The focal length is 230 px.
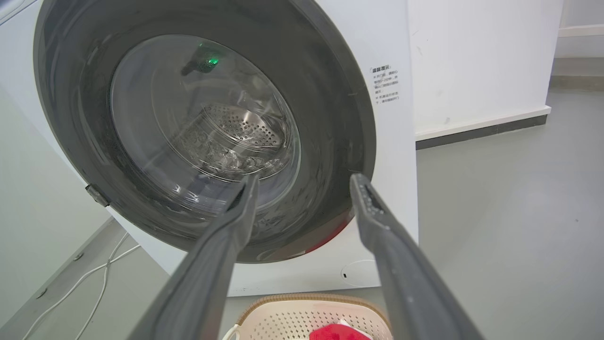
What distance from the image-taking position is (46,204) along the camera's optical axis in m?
1.04

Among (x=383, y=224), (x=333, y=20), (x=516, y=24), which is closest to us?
(x=383, y=224)

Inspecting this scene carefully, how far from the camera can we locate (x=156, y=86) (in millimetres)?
365

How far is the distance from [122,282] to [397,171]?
111.9 centimetres

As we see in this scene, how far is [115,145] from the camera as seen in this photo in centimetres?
39.4

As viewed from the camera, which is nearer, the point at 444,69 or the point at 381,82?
the point at 381,82

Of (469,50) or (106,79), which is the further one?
(469,50)

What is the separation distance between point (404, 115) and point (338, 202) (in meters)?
0.16

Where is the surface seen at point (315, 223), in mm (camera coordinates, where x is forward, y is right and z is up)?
(395, 26, -96)

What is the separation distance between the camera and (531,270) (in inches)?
19.93

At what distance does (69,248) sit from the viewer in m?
1.12

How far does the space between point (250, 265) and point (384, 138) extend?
0.44 m

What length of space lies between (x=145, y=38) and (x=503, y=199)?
0.95 meters

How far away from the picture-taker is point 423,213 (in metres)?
0.75

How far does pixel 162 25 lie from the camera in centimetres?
27.4

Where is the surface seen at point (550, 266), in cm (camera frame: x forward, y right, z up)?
(49.9, 57.3, -22.7)

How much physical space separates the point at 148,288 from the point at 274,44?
0.98 metres

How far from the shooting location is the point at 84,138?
1.235 ft

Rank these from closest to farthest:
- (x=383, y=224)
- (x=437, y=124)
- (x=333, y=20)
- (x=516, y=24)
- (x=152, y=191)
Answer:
(x=383, y=224), (x=333, y=20), (x=152, y=191), (x=516, y=24), (x=437, y=124)

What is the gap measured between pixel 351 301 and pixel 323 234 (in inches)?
5.89

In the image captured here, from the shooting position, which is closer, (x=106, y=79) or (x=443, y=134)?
(x=106, y=79)

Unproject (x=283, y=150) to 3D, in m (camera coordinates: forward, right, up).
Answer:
(0.413, -0.030, 0.030)

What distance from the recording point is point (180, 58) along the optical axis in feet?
1.08
